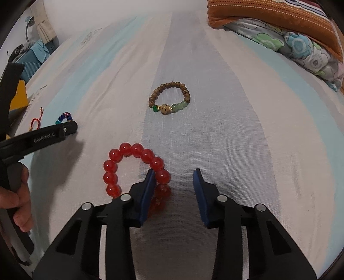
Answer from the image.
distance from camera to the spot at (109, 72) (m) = 0.24
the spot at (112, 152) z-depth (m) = 0.13
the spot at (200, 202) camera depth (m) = 0.08
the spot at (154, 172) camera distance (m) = 0.11
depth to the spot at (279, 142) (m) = 0.13
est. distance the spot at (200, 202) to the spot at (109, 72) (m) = 0.30
